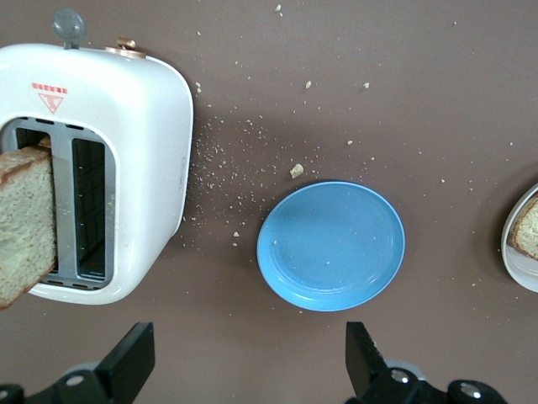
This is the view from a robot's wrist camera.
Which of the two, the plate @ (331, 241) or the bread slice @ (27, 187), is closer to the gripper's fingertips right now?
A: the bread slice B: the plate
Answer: A
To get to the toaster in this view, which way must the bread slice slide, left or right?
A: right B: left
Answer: A
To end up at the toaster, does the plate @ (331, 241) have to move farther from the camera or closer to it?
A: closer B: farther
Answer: A
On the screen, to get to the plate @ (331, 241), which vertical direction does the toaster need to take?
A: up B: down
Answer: B
